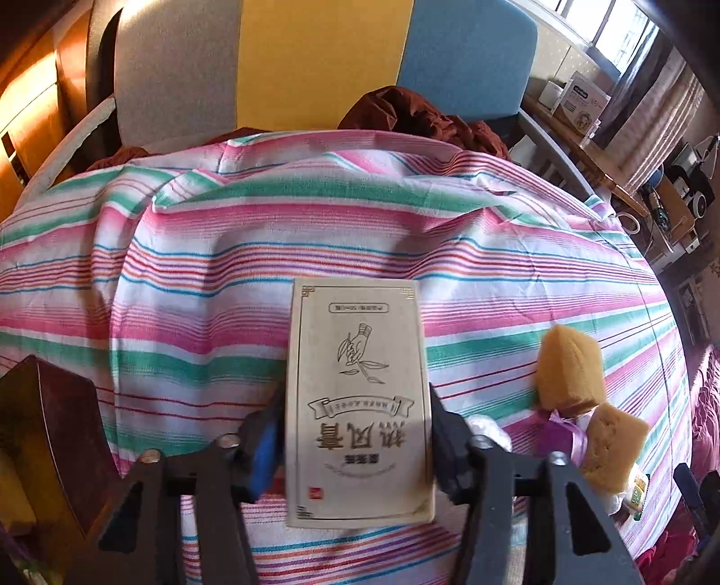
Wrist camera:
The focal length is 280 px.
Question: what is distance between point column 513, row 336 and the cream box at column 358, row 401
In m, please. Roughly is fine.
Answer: 0.15 m.

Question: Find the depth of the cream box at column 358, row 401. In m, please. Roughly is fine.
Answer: 0.09 m.

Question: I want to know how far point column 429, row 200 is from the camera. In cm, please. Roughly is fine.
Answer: 17 cm.

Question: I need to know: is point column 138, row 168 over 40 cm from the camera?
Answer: No.

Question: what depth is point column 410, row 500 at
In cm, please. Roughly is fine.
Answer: 8 cm.

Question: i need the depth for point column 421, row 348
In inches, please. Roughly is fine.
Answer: 4 in.

